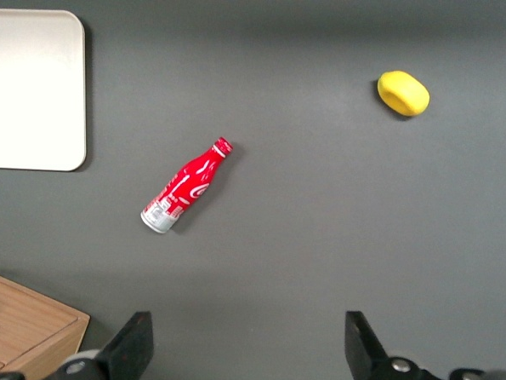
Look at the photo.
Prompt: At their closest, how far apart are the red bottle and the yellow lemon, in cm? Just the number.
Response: 25.2

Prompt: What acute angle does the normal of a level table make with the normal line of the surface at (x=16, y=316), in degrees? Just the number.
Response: 77

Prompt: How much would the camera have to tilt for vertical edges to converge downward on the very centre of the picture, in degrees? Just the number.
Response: 5

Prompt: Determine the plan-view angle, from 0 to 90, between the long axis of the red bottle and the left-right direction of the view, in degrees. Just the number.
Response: 47

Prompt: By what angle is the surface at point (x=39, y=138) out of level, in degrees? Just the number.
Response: 0

